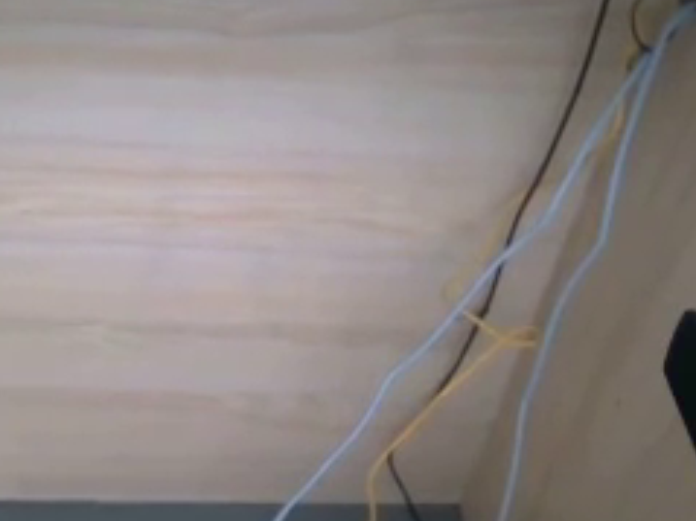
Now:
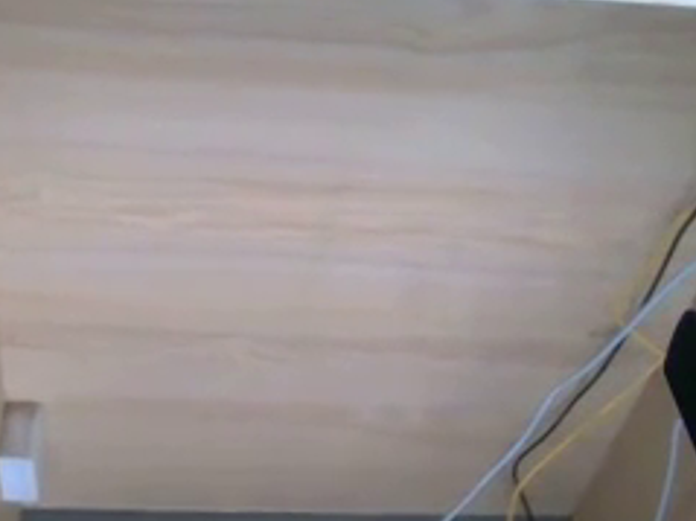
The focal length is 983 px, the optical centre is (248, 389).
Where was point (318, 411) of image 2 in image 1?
[186, 398]
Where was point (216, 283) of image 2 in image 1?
[63, 269]
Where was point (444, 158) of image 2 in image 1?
[269, 142]
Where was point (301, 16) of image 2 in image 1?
[103, 0]
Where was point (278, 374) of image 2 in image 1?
[139, 360]
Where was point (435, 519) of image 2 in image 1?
[320, 508]
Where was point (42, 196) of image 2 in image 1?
out of view
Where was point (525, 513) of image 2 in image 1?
[404, 501]
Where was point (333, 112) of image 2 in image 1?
[150, 96]
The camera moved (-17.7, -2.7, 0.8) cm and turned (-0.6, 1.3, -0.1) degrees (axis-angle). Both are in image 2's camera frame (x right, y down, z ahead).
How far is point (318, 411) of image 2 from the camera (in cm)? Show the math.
Same point in image 1: (186, 398)
Lens distortion: small
Corrected for the turn = (186, 398) rotated by (0.6, -1.3, 0.1) degrees = (164, 388)
Shift in x = 164 − 318 = -154 px
Pixels from centre = 164 − 248 = -84 px
Depth = (focal length × move right − pixels from centre × move ahead) / shift = (983 × (-17.7) − (-84) × 0.8) / (-154) = (-17399.1 − (-67.2)) / (-154) = -17331.9 / (-154) = 112.5 cm
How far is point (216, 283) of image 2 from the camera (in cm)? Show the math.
Same point in image 1: (63, 269)
Lens distortion: small
Corrected for the turn = (63, 269) rotated by (0.6, -1.3, 0.1) degrees = (40, 258)
Shift in x = 40 − 216 = -176 px
Pixels from centre = 40 − 248 = -208 px
Depth = (focal length × move right − pixels from centre × move ahead) / shift = (983 × (-17.7) − (-208) × 0.8) / (-176) = (-17399.1 − (-166.4)) / (-176) = -17232.7 / (-176) = 97.9 cm
